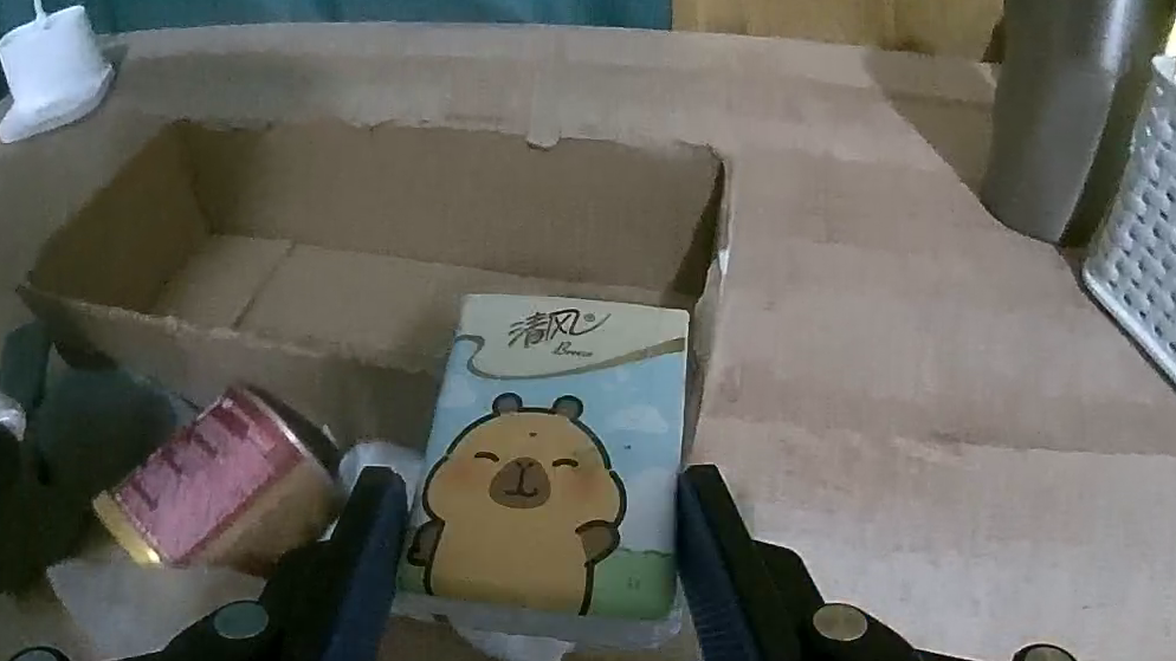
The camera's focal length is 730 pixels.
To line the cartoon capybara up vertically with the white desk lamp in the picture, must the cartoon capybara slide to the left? yes
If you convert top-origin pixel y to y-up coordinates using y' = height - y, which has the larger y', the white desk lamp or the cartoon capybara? the white desk lamp
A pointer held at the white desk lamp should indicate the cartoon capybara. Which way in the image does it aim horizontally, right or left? right
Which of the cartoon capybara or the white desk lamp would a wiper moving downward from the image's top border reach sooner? the white desk lamp
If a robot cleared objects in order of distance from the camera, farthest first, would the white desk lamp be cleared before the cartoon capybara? yes
